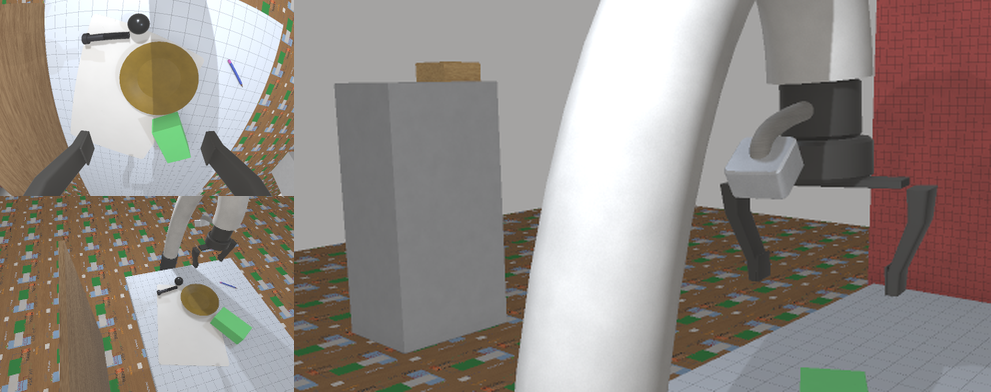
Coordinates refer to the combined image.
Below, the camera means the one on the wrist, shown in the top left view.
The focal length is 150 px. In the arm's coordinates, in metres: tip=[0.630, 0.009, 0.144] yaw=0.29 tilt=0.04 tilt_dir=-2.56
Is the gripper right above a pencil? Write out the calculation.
Pencil: pixel (235, 72)
Where the gripper would land: (151, 67)
Error right in the picture: about 0.201 m
Error up in the picture: about 0.004 m
Picture right, in the arm's axes = (cos(yaw), sin(yaw)) = (cos(0.29), sin(0.29)) = (0.958, 0.286)
Picture up, in the arm's axes = (-sin(yaw), cos(yaw)) = (-0.286, 0.958)
Move = error right * picture right + error up * picture up = 0.201 * (0.958, 0.286) + 0.004 * (-0.286, 0.958) = (0.191, 0.061) m
Target = tip + move = (0.630, 0.009) + (0.191, 0.061) = (0.821, 0.070) m
Distance to move = sqrt(0.191^2 + 0.061^2) = 0.201 m
Lined up (within 0.02 m)? 0.201 >= 0.02, so no
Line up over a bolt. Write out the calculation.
Bolt: pixel (104, 36)
Where the gripper would land: (151, 67)
Error right in the picture: about -0.096 m
Error up in the picture: about 0.073 m
Picture right, in the arm's axes = (cos(yaw), sin(yaw)) = (cos(0.29), sin(0.29)) = (0.958, 0.286)
Picture up, in the arm's axes = (-sin(yaw), cos(yaw)) = (-0.286, 0.958)
Move = error right * picture right + error up * picture up = -0.096 * (0.958, 0.286) + 0.073 * (-0.286, 0.958) = (-0.113, 0.042) m
Target = tip + move = (0.630, 0.009) + (-0.113, 0.042) = (0.517, 0.051) m
Distance to move = sqrt((-0.113)^2 + 0.042^2) = 0.121 m
Lined up already (within 0.02 m)? 0.121 >= 0.02, so no
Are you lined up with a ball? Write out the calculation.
Ball: pixel (138, 23)
Where the gripper would land: (151, 67)
Error right in the picture: about -0.024 m
Error up in the picture: about 0.096 m
Picture right, in the arm's axes = (cos(yaw), sin(yaw)) = (cos(0.29), sin(0.29)) = (0.958, 0.286)
Picture up, in the arm's axes = (-sin(yaw), cos(yaw)) = (-0.286, 0.958)
Move = error right * picture right + error up * picture up = -0.024 * (0.958, 0.286) + 0.096 * (-0.286, 0.958) = (-0.050, 0.085) m
Target = tip + move = (0.630, 0.009) + (-0.050, 0.085) = (0.580, 0.094) m
Distance to move = sqrt((-0.050)^2 + 0.085^2) = 0.099 m
Lined up (within 0.02 m)? 0.099 >= 0.02, so no
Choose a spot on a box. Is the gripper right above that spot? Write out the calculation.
Box: pixel (171, 137)
Where the gripper would land: (151, 67)
Error right in the picture: about 0.050 m
Error up in the picture: about -0.155 m
Picture right, in the arm's axes = (cos(yaw), sin(yaw)) = (cos(0.29), sin(0.29)) = (0.958, 0.286)
Picture up, in the arm's axes = (-sin(yaw), cos(yaw)) = (-0.286, 0.958)
Move = error right * picture right + error up * picture up = 0.050 * (0.958, 0.286) + (-0.155) * (-0.286, 0.958) = (0.092, -0.134) m
Target = tip + move = (0.630, 0.009) + (0.092, -0.134) = (0.722, -0.125) m
Distance to move = sqrt(0.092^2 + (-0.134)^2) = 0.163 m
Lined up (within 0.02 m)? 0.163 >= 0.02, so no
